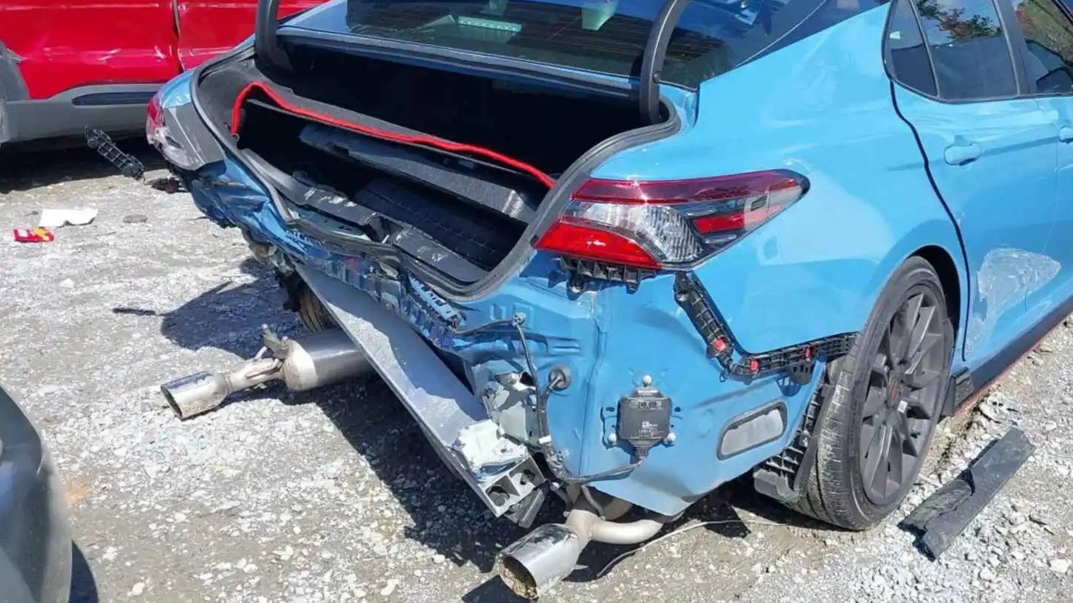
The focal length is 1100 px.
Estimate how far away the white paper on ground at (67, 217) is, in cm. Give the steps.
Edges: (39, 218), (95, 218)
Physical span ≈ 30.7 cm
Span in the image = 95 - 39 = 56 px
Depth = focal length * physical span / span in the image = 1100 * 30.7 / 56 = 603.0 cm
